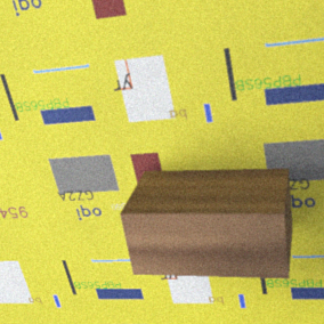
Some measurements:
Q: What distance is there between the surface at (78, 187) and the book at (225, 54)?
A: 5.5 cm
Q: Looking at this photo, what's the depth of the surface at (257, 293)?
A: 15.1 cm
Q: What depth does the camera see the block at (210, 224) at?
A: 12.0 cm
